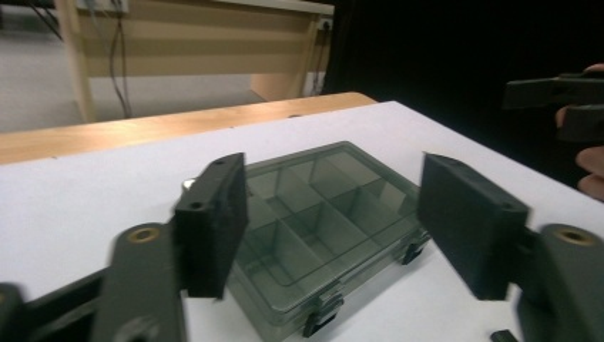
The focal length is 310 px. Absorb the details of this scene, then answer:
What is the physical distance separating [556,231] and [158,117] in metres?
0.482

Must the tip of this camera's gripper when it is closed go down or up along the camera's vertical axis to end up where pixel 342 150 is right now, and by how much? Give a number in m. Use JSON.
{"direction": "up", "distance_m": 0.026}

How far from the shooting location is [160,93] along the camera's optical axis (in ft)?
6.839

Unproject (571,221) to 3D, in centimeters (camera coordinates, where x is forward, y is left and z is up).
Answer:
(40.3, -35.5, -6.6)

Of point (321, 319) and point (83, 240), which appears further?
point (83, 240)

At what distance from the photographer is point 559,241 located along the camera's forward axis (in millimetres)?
66

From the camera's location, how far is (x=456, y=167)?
0.309 feet

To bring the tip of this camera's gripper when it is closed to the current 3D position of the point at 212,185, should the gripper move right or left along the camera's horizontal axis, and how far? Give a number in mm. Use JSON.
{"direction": "left", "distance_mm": 34}

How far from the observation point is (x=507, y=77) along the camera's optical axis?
3.093ft

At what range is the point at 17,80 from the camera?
6.065 ft

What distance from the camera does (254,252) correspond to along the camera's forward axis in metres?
0.239

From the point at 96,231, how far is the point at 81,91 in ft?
4.785

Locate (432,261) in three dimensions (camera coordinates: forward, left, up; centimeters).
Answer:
(29.3, -12.4, -8.6)

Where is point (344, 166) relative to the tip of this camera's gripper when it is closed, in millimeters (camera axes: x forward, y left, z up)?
(218, -35, 8)

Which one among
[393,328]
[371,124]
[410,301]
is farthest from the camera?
[371,124]

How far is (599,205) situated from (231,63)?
1583 millimetres

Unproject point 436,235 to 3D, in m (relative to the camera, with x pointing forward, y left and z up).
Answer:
(0.101, -0.044, -0.021)

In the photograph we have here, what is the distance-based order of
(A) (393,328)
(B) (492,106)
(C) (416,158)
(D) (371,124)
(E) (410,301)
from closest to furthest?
(A) (393,328) < (E) (410,301) < (C) (416,158) < (D) (371,124) < (B) (492,106)

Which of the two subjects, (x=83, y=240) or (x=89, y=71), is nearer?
(x=83, y=240)

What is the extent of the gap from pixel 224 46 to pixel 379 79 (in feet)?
2.647

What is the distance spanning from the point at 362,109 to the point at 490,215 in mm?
541

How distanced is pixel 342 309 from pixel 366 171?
0.480 ft

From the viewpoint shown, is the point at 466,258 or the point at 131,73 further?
the point at 131,73

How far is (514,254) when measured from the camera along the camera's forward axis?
7.5cm

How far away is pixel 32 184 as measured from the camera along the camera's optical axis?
271 mm

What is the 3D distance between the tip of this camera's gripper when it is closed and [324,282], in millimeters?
108

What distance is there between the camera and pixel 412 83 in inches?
48.05
